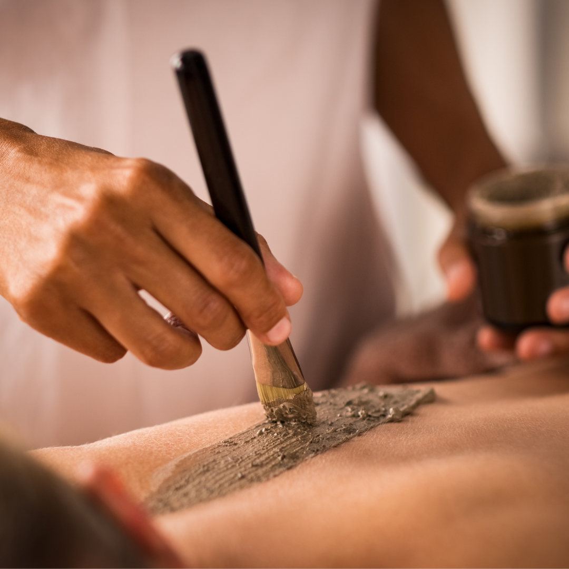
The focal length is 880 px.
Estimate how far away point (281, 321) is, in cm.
39.5
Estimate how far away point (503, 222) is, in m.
0.52
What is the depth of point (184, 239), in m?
0.37
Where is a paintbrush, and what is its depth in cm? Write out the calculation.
Location: (236, 217)
Opposite edges: (185, 52), (293, 419)
Size in pixels = √((293 − 185)² + (419 − 52)²) = 383 px
Actual size ≈ 16.5 cm
Depth = focal length × actual size ÷ size in pixels = 880 × 16.5 ÷ 383 = 37.9 cm
